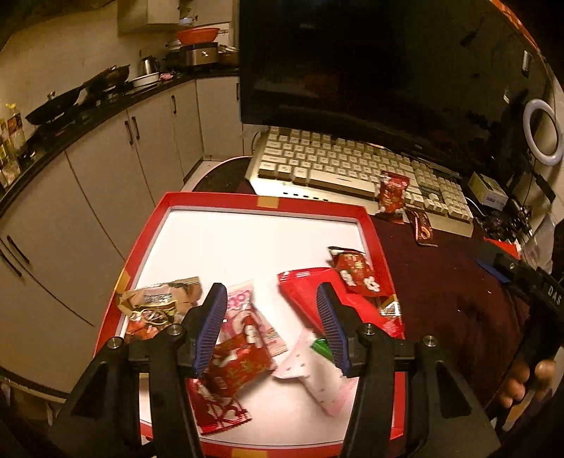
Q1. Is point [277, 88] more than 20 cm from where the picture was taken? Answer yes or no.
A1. yes

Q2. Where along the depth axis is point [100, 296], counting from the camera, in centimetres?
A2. 72.2 cm, roughly.

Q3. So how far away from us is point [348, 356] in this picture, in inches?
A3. It's about 2.6 in away.

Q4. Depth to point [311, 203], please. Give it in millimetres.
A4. 260 mm or so.

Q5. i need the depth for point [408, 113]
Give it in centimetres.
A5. Its depth is about 29.8 cm.

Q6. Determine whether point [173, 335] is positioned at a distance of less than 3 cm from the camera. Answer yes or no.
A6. no

